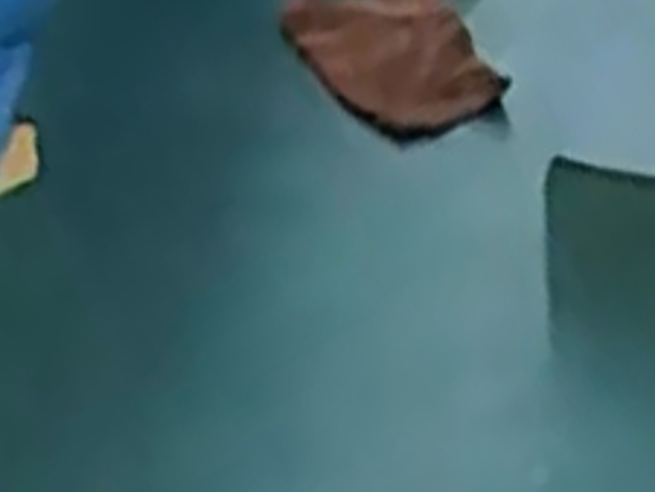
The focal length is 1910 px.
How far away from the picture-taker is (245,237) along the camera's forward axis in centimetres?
52.2

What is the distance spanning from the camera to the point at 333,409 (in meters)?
0.47

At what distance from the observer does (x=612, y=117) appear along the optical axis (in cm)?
54.6

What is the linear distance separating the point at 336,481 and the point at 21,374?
0.09m

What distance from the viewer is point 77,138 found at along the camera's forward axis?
590 mm

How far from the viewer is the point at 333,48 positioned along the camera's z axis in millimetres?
606

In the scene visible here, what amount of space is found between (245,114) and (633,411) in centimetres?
16.9

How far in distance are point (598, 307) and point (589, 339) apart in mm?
14

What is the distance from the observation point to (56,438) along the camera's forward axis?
0.46 meters

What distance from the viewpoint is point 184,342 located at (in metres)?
0.48

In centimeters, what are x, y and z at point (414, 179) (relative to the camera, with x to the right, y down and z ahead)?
(2.5, -1.9, 54.9)

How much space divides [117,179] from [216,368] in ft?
0.34

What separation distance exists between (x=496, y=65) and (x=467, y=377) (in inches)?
5.94

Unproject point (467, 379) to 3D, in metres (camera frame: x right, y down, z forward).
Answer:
(0.035, 0.033, 0.476)

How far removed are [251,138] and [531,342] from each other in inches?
4.75

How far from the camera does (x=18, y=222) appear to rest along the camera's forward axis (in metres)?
0.54

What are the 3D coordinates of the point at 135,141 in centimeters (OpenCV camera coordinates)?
(-5.8, -3.2, 58.4)

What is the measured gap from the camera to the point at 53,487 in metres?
0.44
